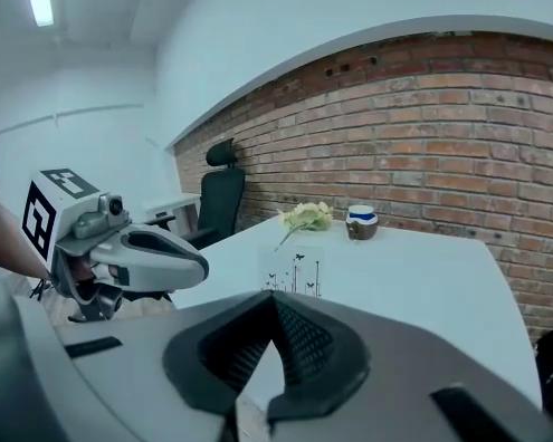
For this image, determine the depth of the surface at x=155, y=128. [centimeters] 187.1 centimeters
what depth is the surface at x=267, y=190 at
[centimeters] 103.9 centimeters
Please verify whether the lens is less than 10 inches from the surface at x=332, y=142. no
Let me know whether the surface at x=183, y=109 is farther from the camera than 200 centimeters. no
